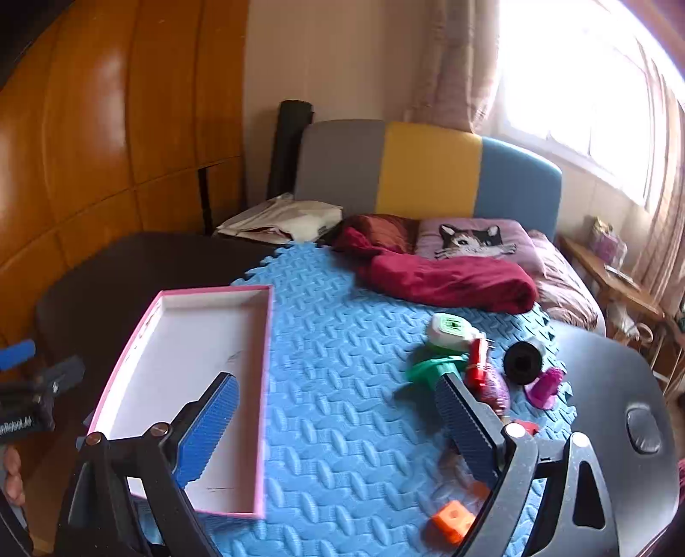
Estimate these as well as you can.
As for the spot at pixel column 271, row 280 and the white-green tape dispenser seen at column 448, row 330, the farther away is the spot at pixel column 271, row 280.
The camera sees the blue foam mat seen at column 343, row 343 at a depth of 12.8 inches.
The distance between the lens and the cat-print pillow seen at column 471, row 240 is 27.8 inches.
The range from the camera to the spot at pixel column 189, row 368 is 10.6 inches.
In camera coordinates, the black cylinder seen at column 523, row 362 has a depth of 10.2 inches.
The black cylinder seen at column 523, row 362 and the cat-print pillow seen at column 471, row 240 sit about 21.4 inches from each other.
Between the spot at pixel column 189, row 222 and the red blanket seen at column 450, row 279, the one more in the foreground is the red blanket seen at column 450, row 279.
